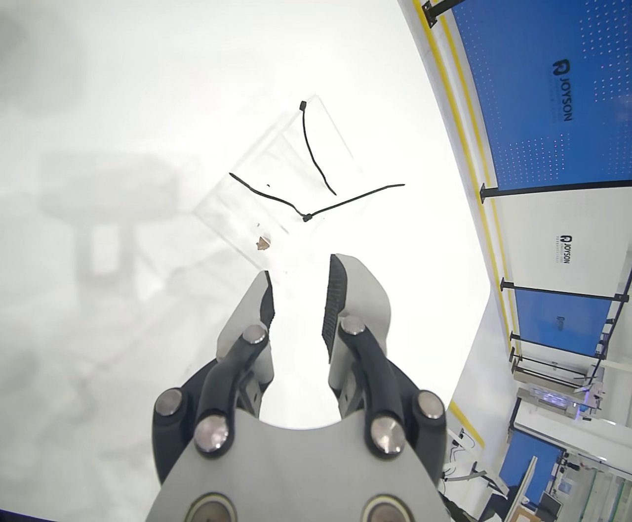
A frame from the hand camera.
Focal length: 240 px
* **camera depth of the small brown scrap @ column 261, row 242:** 205mm
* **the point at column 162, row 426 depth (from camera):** 62mm
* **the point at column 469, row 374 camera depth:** 2328mm
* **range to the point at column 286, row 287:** 226mm
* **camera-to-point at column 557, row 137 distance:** 1462mm
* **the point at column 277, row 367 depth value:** 228mm
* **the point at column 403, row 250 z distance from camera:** 349mm
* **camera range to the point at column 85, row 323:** 136mm
